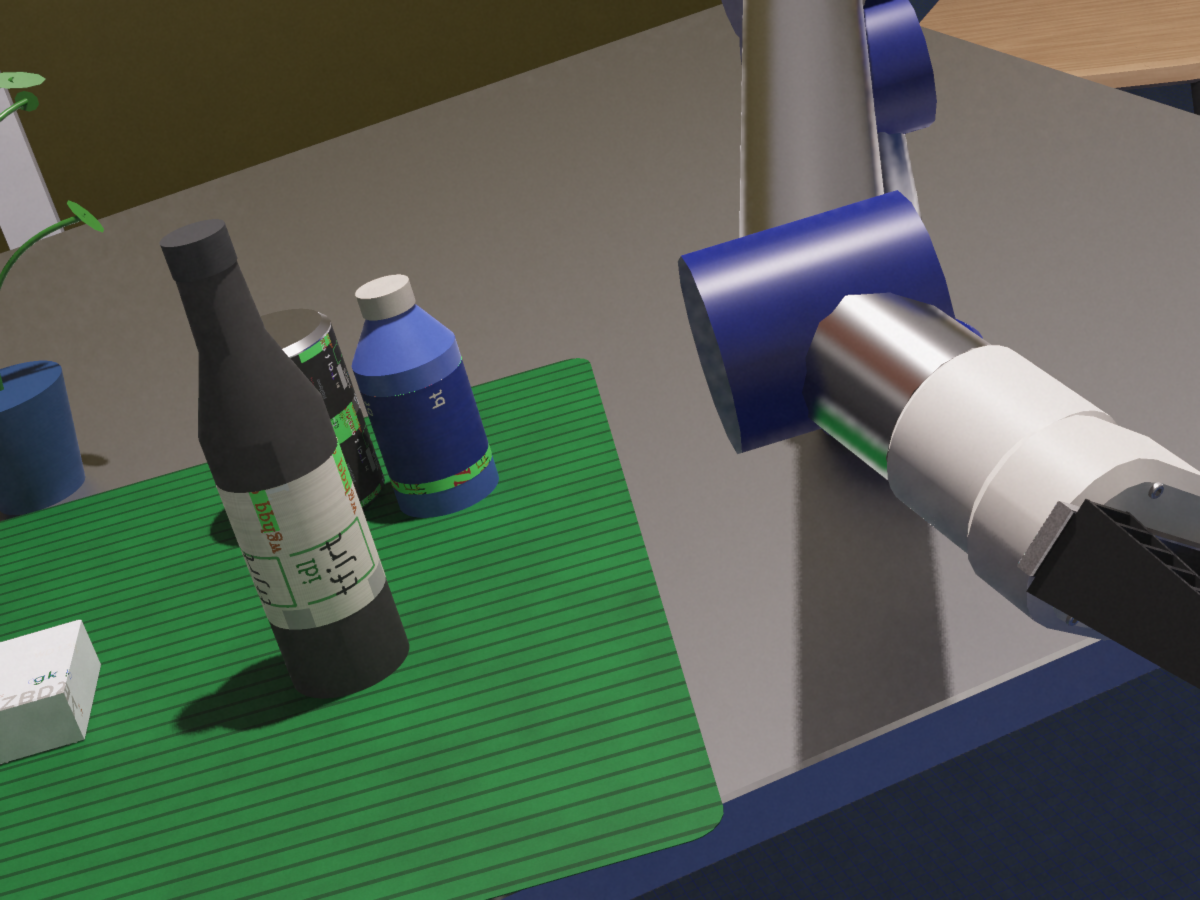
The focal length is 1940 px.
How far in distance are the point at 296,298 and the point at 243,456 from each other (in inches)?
24.06

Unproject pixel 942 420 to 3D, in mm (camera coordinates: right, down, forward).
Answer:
(105, -9, 595)

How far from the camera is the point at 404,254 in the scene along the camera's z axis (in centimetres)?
149.7

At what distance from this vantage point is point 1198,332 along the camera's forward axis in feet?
3.414

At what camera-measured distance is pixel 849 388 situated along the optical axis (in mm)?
625

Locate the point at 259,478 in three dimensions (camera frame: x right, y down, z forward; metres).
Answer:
(-0.154, 0.013, 0.878)

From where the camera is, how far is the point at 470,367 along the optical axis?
1259 mm

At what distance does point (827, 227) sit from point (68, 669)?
495 millimetres

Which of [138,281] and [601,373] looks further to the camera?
[138,281]

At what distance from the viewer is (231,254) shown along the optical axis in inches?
33.82

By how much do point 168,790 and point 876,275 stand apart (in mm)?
442

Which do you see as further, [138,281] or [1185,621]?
[138,281]

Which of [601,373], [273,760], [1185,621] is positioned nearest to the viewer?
[1185,621]

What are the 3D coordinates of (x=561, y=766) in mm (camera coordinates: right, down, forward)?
(-17, 136, 831)

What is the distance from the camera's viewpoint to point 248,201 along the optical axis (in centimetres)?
174.1

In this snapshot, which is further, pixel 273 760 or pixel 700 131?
pixel 700 131

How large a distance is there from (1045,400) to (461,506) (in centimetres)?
53.4

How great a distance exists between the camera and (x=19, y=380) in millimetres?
1232

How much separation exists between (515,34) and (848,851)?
10.186ft

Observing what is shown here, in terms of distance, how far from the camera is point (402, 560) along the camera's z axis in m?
1.040

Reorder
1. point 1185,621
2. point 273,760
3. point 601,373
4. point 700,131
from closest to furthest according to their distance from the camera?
point 1185,621 → point 273,760 → point 601,373 → point 700,131

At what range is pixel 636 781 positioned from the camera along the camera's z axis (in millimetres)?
808

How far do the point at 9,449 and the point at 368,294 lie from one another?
30.3 centimetres
